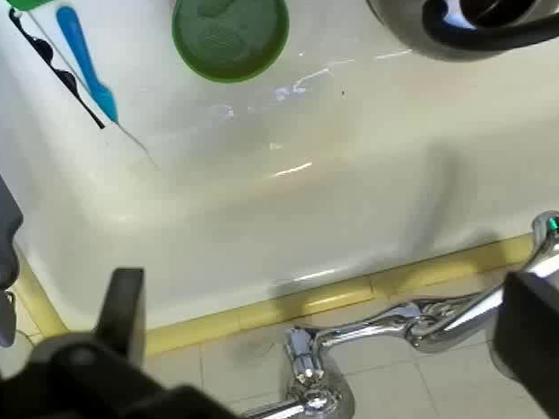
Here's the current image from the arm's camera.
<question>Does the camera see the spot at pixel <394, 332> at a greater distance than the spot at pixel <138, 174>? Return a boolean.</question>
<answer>False</answer>
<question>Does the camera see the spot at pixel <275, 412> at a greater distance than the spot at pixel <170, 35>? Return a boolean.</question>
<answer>False</answer>
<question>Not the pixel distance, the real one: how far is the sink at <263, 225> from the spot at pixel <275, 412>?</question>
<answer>11.7 in.</answer>
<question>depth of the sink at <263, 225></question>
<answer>31.2 in.</answer>
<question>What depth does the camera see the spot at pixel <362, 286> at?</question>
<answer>29.0 in.</answer>
